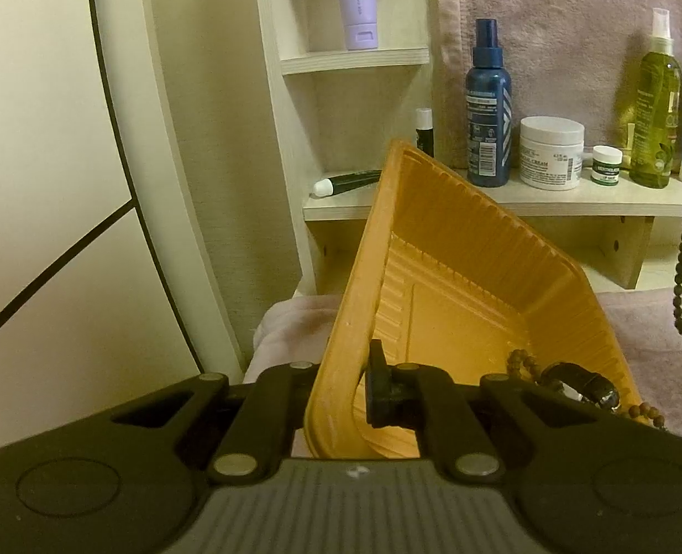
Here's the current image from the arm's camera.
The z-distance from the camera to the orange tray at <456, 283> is 321 millimetres.
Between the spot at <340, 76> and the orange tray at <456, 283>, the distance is 229 millimetres.
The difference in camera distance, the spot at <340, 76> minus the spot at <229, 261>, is -147 millimetres.
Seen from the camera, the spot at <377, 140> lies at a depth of 404 millimetres.
